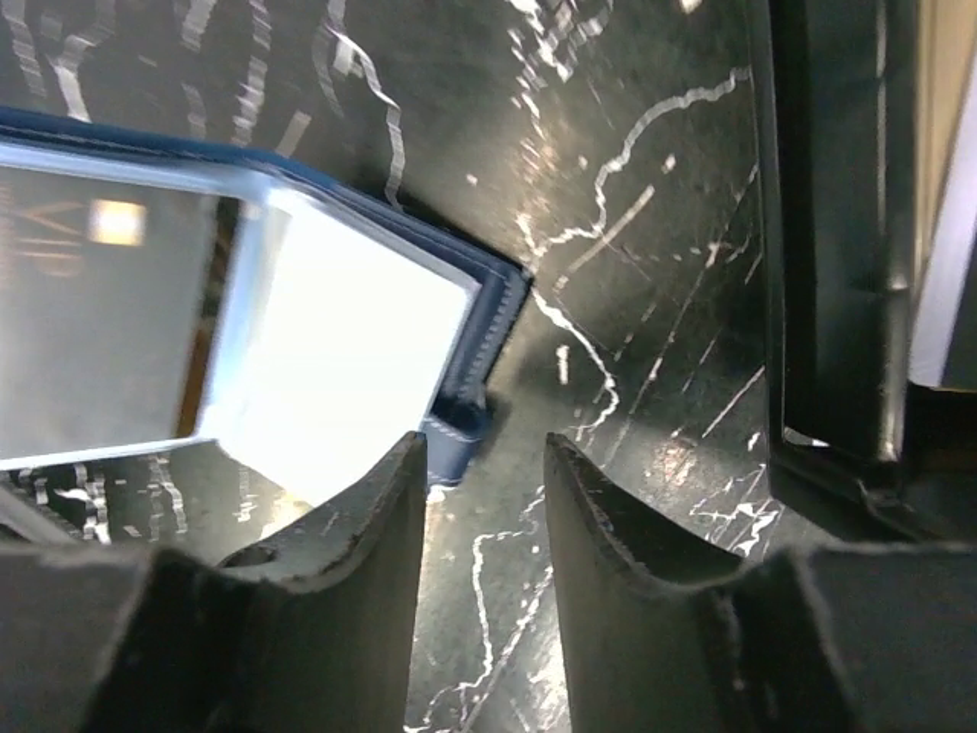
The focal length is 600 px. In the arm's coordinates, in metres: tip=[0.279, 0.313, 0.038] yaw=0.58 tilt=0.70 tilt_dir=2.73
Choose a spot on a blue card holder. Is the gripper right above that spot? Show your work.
Blue card holder: at (455, 423)
Where the gripper would land: (528, 414)
Offset right in the picture ≈ -0.018 m
Offset up in the picture ≈ -0.002 m
Picture right, in the arm's axes = (cos(yaw), sin(yaw)) = (cos(0.58), sin(0.58)) = (0.836, 0.548)
Picture up, in the arm's axes = (-sin(yaw), cos(yaw)) = (-0.548, 0.836)
Move = offset right × picture right + offset up × picture up = -0.018 × (0.836, 0.548) + (-0.002) × (-0.548, 0.836) = (-0.014, -0.012) m
New position = tip + move = (0.279, 0.313) + (-0.014, -0.012) = (0.265, 0.301) m
Distance to move = √((-0.014)² + (-0.012)²) = 0.018 m
Lined up (within 0.02 m)? 0.018 < 0.02, so yes
